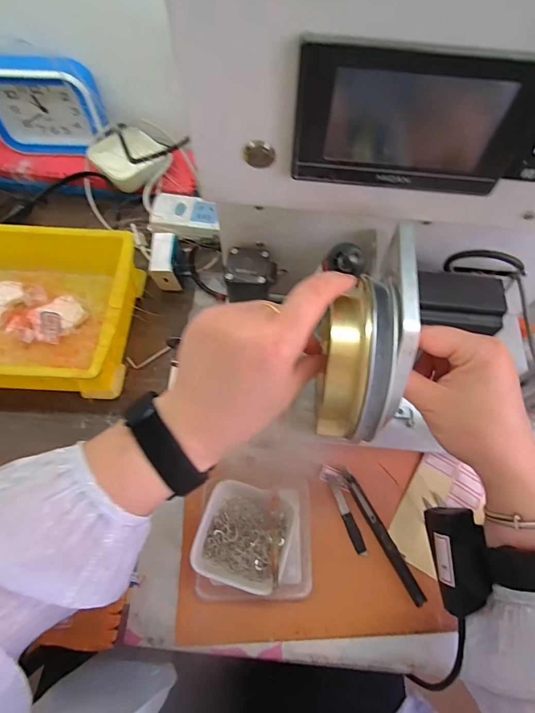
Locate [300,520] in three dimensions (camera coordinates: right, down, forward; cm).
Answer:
(3.3, 16.0, 38.4)

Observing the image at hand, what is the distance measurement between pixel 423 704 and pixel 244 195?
1.969ft

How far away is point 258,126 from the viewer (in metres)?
0.252

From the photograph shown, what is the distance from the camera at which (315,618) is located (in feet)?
1.165

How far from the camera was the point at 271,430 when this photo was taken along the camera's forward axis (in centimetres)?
41.6

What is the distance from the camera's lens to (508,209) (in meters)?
0.286

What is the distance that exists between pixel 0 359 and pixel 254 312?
372mm

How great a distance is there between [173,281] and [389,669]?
1.480 feet

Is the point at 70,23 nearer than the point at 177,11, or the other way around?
the point at 177,11

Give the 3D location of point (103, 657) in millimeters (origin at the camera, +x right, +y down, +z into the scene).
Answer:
(-155, 288, 382)

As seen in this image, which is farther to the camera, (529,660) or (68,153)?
(68,153)

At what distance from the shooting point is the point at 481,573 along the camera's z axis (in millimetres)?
269

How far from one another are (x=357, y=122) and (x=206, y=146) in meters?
0.116

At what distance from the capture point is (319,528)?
38.2cm

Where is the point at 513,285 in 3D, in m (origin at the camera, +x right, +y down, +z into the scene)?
(0.257, -0.073, 0.403)

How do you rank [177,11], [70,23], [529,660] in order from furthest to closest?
[70,23], [529,660], [177,11]

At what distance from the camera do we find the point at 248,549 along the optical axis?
358 mm

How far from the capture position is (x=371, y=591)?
14.24 inches

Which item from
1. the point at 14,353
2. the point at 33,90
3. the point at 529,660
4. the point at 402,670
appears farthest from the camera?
the point at 33,90

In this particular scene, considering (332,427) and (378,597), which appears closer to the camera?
(332,427)

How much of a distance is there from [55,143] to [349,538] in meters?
0.637

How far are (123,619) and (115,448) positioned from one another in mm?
213

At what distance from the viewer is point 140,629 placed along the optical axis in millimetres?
352
